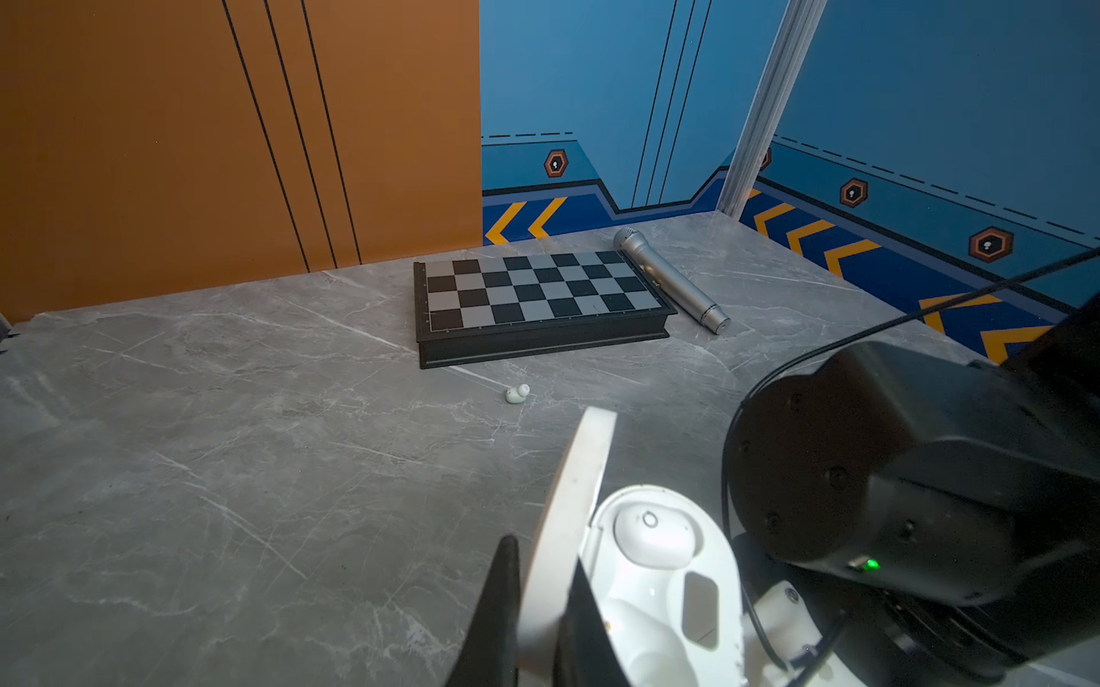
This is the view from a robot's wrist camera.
### how far is it the silver metal microphone located at (x=700, y=306) to the chessboard located at (x=563, y=301)
Answer in centimetres. Round it. Return JSON.
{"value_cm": 19}

### Before I go further, how long is the chessboard? Answer in centimetres. Round it. Return JSON.
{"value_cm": 32}

### The chessboard — depth? Answer in centimetres. Round it. Return JSON.
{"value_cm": 48}

